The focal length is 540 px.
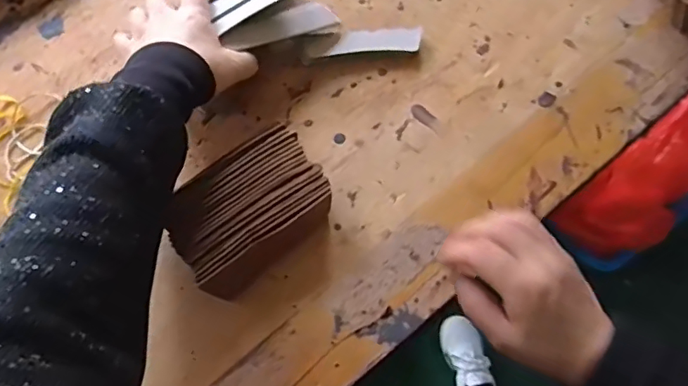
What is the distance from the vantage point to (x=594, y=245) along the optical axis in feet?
3.668

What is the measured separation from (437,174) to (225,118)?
0.194 meters

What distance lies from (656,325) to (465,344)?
48.7 centimetres

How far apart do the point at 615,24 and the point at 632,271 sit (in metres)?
0.866

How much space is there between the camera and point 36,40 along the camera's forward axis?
51.9cm

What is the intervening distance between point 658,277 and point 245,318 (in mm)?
1169

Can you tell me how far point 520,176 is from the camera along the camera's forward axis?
46.2cm

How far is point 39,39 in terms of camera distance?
519mm

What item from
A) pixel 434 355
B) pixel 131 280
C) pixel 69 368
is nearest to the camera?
pixel 69 368

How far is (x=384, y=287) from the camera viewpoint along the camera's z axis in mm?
431

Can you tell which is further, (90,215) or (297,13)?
(297,13)

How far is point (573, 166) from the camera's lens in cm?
46.3

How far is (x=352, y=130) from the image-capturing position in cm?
48.1

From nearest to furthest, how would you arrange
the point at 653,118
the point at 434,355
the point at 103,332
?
1. the point at 103,332
2. the point at 653,118
3. the point at 434,355

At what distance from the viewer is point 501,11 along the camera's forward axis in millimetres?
518

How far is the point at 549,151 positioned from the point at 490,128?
0.055m

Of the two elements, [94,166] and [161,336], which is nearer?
[94,166]

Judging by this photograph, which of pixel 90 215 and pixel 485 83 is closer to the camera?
pixel 90 215

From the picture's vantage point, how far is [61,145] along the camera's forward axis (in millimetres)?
333

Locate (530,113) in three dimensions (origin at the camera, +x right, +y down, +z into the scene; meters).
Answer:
(0.168, -0.071, 0.478)

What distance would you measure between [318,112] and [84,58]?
228 mm

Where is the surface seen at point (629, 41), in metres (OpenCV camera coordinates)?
(0.269, -0.143, 0.499)

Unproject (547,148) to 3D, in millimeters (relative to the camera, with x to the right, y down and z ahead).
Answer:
(179, -39, 466)
